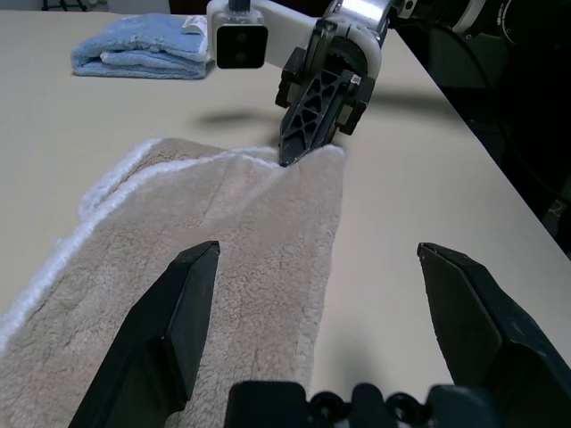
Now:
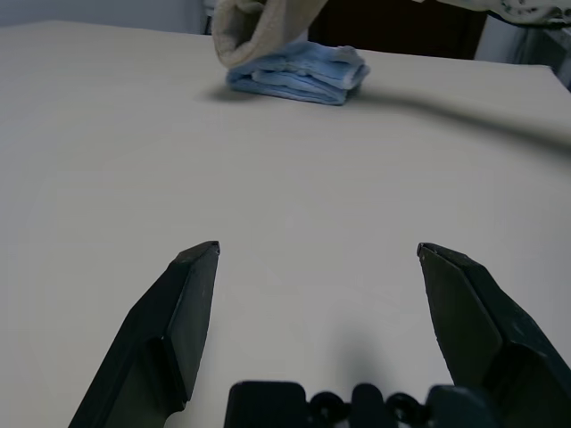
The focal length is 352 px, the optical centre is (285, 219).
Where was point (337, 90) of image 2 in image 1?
[195, 63]
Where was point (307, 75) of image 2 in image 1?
[160, 51]
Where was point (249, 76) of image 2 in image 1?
[98, 58]
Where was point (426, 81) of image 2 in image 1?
hidden
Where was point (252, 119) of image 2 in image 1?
[108, 106]
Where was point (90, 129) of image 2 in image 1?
out of view
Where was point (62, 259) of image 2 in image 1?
out of view
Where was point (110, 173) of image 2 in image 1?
out of view
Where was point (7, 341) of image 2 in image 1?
out of view
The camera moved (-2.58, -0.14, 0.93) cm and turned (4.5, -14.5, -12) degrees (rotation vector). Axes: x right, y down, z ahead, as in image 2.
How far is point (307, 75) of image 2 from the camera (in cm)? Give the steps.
In image 1: (160, 51)
Lens distortion: small
With the camera's turn undone = (160, 51) rotated by (-4.5, 14.5, 12) degrees = (287, 78)
Shift in x = 287 - 307 = -20 px
Pixels from centre = 287 - 285 = 2 px
Depth = (focal length × move right - pixels from centre × move ahead) / shift = (352 × (-2.58) - 2 × 0.93) / (-20) = (-908.16 - 1.86) / (-20) = -910.02 / (-20) = 45.5 cm
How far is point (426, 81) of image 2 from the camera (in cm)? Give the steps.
In image 1: hidden, so can't triangulate
Depth ≈ 52.9 cm
